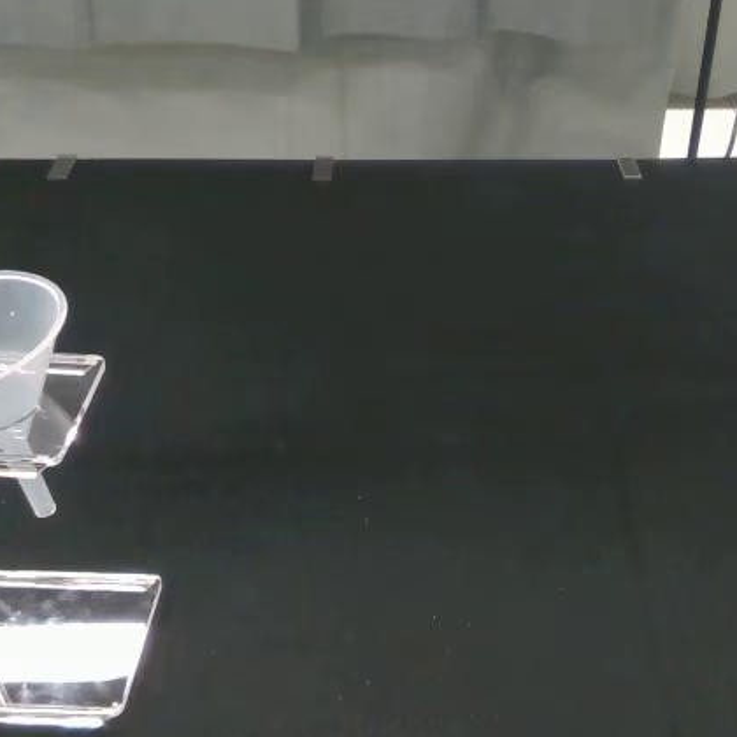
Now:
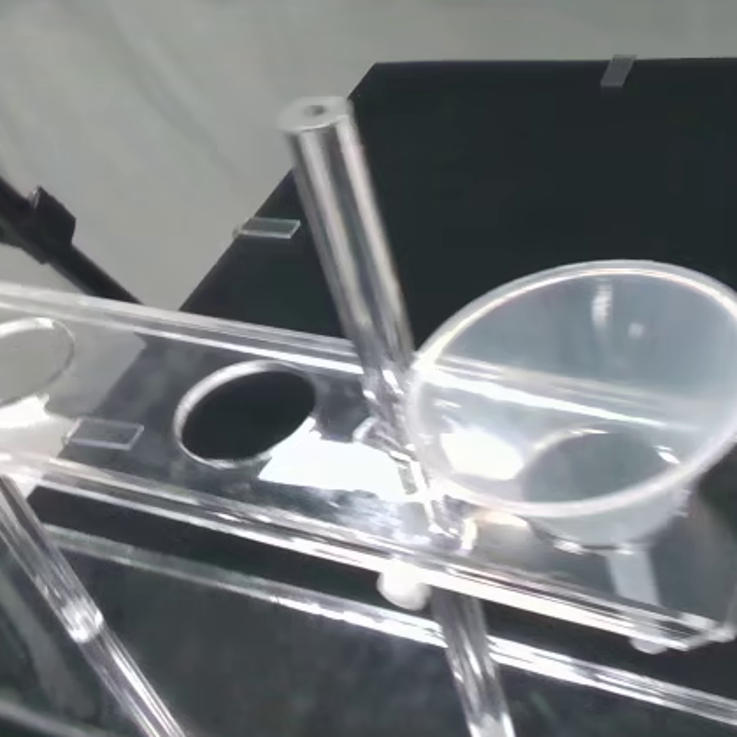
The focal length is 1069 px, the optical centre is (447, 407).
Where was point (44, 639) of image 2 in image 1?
out of view
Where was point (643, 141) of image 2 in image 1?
[82, 220]
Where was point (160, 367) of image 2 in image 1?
out of view
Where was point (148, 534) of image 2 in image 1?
out of view
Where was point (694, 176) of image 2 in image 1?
[122, 245]
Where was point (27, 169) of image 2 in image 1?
out of view
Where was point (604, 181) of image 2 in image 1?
[51, 250]
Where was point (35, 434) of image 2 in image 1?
out of view
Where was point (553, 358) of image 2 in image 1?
out of view
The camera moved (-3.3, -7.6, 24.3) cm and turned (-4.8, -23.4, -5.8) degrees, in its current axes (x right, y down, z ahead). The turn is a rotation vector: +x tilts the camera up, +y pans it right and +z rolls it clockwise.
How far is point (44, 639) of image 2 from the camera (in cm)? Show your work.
Same point in image 1: out of view, so can't triangulate
Depth: about 50.8 cm
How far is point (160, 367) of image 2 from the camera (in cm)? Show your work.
Same point in image 1: out of view, so can't triangulate
Depth: about 35.8 cm
